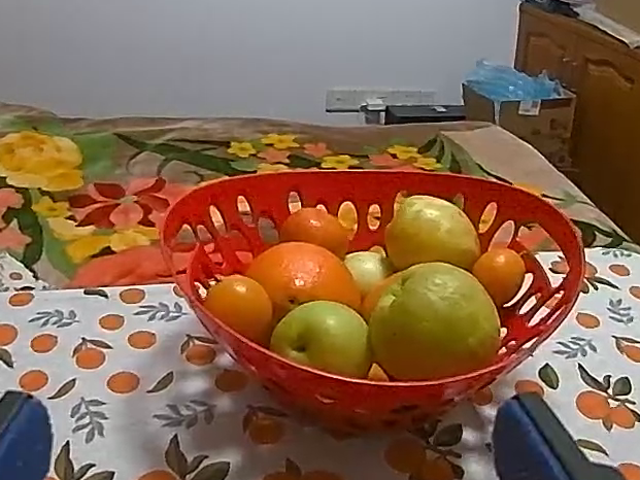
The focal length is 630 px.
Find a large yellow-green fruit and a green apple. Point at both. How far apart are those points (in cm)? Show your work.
Large yellow-green fruit: pixel (433, 320), depth ~ 28.5 cm
Green apple: pixel (318, 337), depth ~ 30.6 cm
Difference across the image ~ 5.3 cm
Depth difference = 30.6 - 28.5 = 2.1 cm
Distance = sqrt(difference across the image**2 + depth difference**2) = sqrt(5.3**2 + 2.1**2) = 5.7 cm
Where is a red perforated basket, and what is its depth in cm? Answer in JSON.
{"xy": [383, 415], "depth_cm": 31.0}
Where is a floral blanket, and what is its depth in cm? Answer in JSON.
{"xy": [73, 203], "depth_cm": 120.4}
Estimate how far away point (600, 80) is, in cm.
179.6
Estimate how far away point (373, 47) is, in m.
2.280
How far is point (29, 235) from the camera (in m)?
1.058
